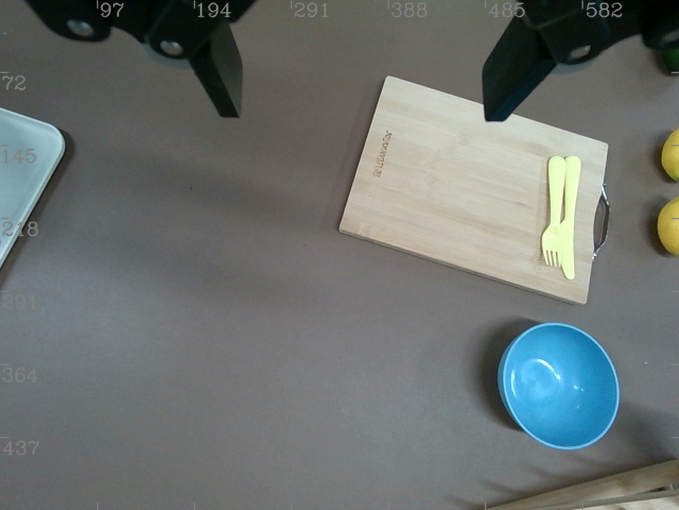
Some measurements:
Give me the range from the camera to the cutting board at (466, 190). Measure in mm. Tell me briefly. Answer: The cutting board at (466, 190) sits about 546 mm away.
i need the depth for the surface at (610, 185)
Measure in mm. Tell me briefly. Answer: 576 mm.
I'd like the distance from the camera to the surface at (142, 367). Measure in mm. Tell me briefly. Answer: The depth is 484 mm.
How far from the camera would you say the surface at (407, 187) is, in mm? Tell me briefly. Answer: 542 mm.
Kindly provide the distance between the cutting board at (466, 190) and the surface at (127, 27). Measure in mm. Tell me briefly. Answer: approx 495 mm
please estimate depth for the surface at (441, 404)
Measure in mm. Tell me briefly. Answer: Its depth is about 494 mm.
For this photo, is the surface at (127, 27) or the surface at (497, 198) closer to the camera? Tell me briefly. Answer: The surface at (127, 27) is closest.
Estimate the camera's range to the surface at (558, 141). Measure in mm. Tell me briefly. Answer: 573 mm.
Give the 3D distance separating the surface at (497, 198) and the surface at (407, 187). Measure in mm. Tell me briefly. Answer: 121 mm
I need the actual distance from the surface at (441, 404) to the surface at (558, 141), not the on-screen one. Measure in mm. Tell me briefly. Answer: ~393 mm
